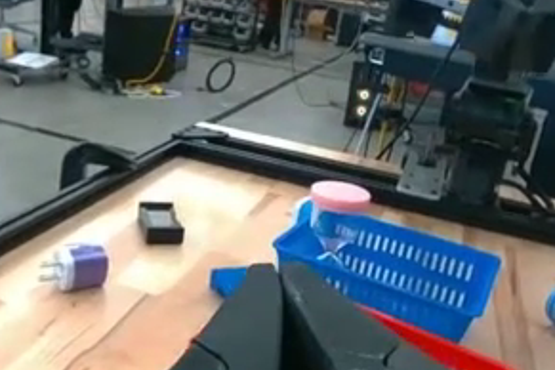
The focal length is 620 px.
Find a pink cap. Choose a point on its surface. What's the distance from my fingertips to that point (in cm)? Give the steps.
Where the fingertips would meet: at (278, 287), depth ≈ 11.0 cm
Pink cap: at (336, 195), depth ≈ 45.1 cm
Forward = object depth - fingertip depth = 45.1 - 11.0 = 34.1 cm
Right of the fingertips ≈ 7.4 cm
Down from the fingertips ≈ -0.7 cm
Straight-line distance = √(forward² + right² + down²) = √(34.1² + 7.4² + (-0.7)²) = 34.9 cm
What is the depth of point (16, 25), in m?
4.967
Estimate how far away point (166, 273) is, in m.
0.517
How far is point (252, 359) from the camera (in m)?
0.069
